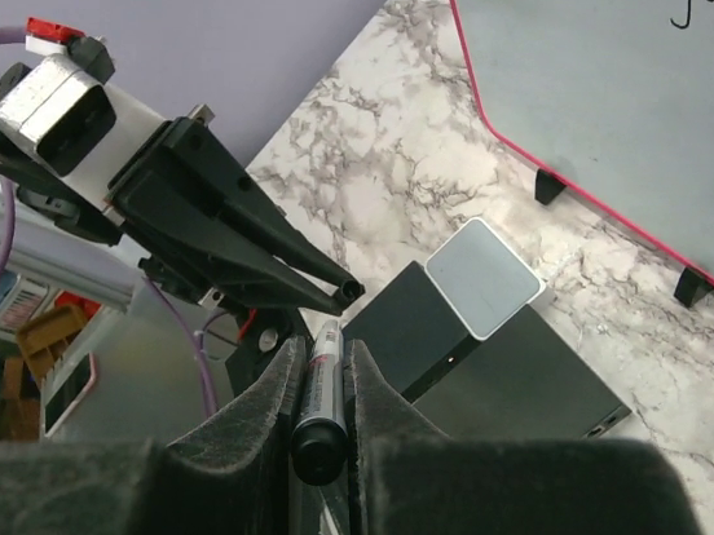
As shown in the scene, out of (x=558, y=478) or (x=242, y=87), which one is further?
(x=242, y=87)

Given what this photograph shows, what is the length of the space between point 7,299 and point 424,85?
8.046ft

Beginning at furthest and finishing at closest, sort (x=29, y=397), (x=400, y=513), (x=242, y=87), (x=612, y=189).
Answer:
1. (x=29, y=397)
2. (x=242, y=87)
3. (x=612, y=189)
4. (x=400, y=513)

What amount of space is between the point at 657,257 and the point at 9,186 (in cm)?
48.3

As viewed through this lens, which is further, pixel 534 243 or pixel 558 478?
pixel 534 243

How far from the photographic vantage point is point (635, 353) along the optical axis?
0.346 m

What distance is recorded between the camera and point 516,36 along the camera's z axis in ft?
1.156

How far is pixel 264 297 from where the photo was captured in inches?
11.32

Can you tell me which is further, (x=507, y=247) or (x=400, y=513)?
(x=507, y=247)

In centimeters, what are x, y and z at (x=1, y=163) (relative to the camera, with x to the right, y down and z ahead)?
(-19.8, -5.8, 27.9)

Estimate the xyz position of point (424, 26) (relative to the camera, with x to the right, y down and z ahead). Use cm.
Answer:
(8.7, -31.1, 66.0)

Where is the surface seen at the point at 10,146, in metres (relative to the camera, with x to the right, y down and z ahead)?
(-0.191, -0.067, 0.276)

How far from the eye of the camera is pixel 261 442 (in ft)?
0.240

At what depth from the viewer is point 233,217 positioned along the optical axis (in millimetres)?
273

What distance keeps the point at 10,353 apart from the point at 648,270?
116.37 inches

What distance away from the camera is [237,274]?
274mm

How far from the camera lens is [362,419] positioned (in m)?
0.085

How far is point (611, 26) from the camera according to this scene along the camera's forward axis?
0.269 metres

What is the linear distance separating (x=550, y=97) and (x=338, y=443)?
0.337 meters

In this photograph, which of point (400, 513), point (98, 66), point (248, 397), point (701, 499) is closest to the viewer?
point (400, 513)

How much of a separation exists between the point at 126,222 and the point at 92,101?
6.3cm

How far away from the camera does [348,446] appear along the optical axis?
92mm

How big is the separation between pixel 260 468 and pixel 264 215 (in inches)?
8.55
